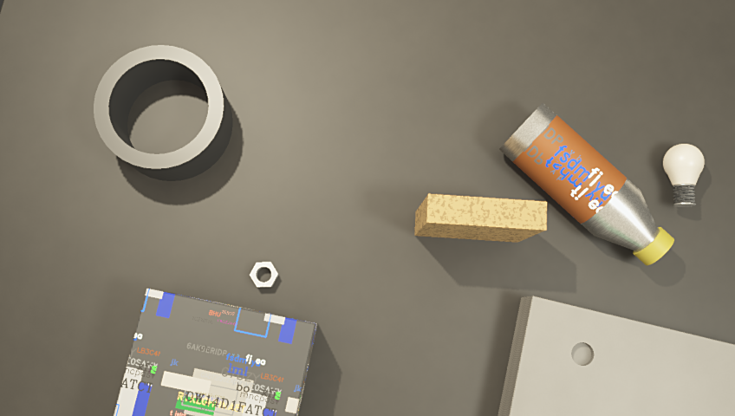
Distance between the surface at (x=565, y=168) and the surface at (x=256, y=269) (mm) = 256
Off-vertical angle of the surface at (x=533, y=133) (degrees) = 73
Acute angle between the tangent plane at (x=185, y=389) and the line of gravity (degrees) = 90
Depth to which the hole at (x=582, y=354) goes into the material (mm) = 6
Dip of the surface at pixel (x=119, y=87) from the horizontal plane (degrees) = 89
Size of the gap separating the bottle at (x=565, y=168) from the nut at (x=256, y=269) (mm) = 206
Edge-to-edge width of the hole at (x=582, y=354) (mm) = 18
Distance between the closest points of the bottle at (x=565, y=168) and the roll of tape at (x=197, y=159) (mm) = 221
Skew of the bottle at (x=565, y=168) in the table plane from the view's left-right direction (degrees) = 43
